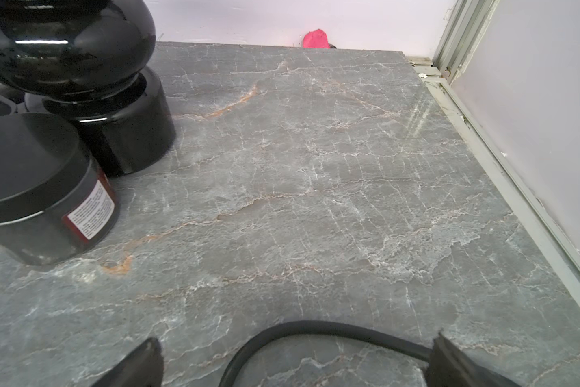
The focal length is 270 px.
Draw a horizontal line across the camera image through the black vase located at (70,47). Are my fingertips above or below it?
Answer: Below
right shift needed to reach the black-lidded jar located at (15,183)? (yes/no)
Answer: No
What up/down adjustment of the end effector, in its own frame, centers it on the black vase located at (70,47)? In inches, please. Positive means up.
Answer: 3.6
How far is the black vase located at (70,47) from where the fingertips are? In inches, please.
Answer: 7.5
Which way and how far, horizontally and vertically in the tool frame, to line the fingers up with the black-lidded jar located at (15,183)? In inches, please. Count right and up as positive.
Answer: (-5.6, 1.3)
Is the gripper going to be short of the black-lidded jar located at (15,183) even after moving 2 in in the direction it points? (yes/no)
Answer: Yes
